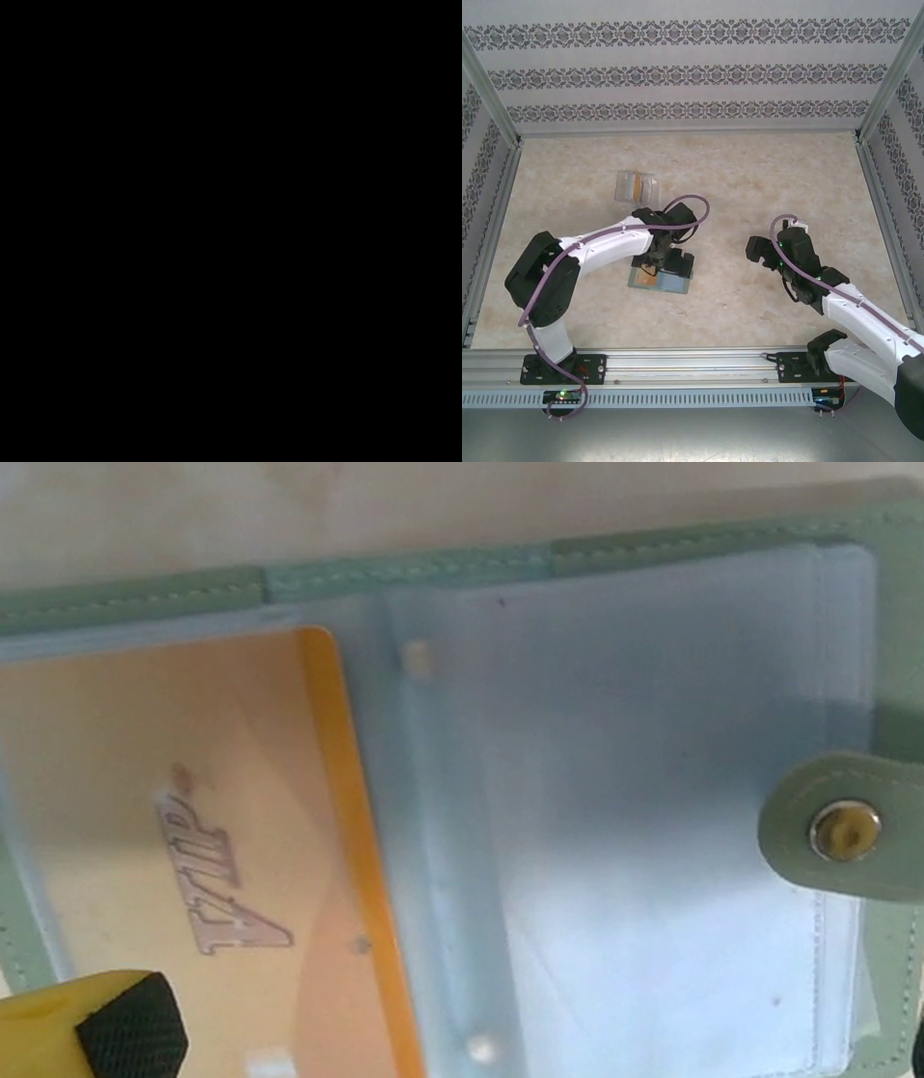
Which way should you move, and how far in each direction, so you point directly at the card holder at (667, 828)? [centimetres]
2 centimetres right, 0 centimetres up
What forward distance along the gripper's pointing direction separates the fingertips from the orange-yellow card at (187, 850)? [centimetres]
4 centimetres
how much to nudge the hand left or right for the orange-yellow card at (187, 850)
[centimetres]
6 centimetres left
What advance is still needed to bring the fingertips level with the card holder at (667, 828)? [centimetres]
4 centimetres
